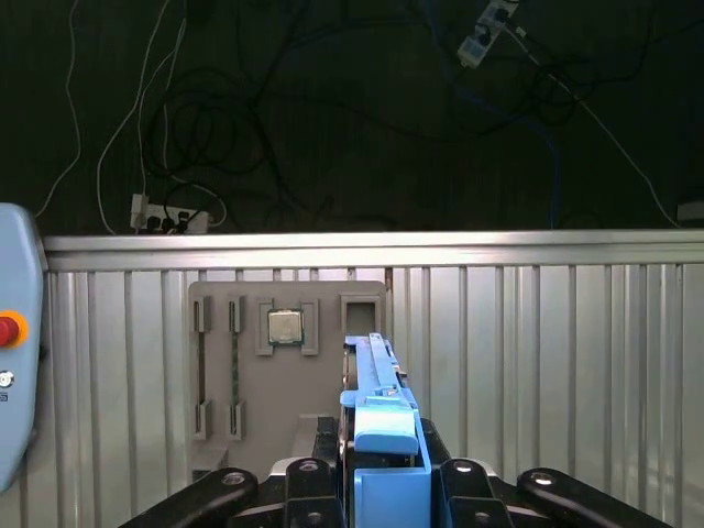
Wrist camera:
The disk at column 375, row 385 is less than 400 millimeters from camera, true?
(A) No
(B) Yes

B

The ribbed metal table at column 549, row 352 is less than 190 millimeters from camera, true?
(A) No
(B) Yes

A

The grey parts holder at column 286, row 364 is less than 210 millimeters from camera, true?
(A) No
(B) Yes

A

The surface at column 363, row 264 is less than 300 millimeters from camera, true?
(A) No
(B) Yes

A

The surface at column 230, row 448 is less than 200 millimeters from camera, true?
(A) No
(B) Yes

A

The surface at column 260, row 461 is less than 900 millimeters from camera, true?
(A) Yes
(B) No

A

